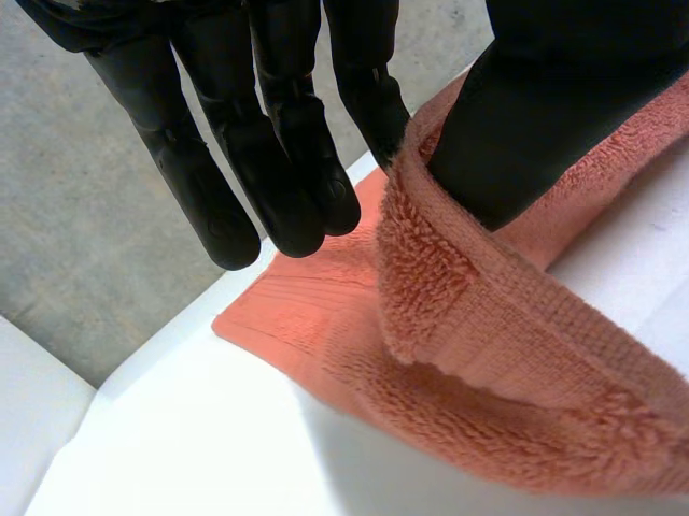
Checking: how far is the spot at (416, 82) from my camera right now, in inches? Somewhere near 26.7 inches.
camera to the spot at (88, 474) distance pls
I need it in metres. Roughly 0.353 metres.
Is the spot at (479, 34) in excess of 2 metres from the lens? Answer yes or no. no
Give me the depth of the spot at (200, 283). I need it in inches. The depth is 24.2 inches.
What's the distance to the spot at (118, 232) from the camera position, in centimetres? Somewhere near 55.9 centimetres.
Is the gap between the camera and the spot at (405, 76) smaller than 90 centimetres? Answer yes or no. yes
